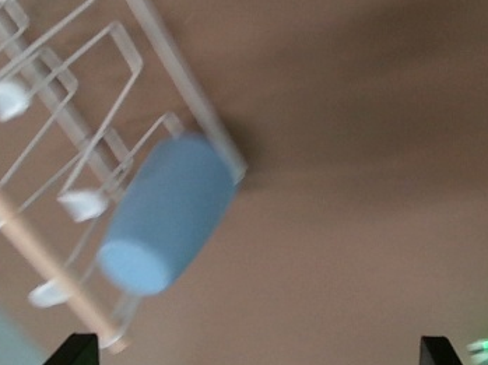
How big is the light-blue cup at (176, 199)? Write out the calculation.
True span ≈ 12.8 cm
Endpoints: (118, 287), (212, 146)
Apparent span = √((212 - 118)² + (287 - 146)²) = 169 px
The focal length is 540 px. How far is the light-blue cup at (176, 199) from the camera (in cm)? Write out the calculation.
Depth = focal length · true span / apparent span = 540 · 12.8 / 169 = 40.9 cm
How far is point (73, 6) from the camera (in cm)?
43.2
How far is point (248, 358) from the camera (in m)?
0.677
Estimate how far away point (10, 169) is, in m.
0.553
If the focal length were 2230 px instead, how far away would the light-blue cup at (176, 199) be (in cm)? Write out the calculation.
Depth = focal length · true span / apparent span = 2230 · 12.8 / 169 = 168.9 cm
